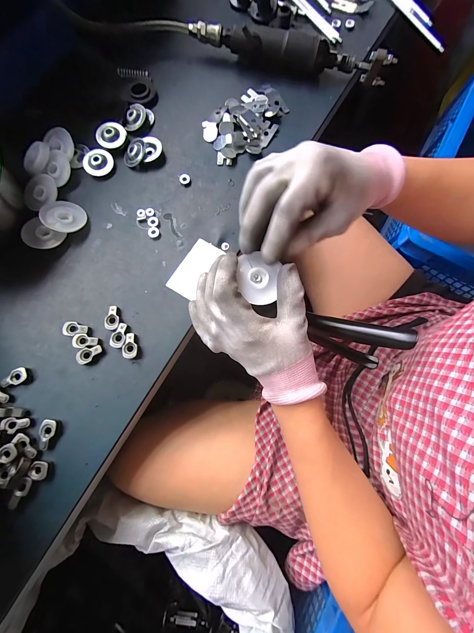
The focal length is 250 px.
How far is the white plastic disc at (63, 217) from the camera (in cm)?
32.8
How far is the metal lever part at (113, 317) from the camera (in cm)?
30.4
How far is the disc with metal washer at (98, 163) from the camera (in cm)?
34.9
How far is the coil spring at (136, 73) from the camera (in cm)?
38.2
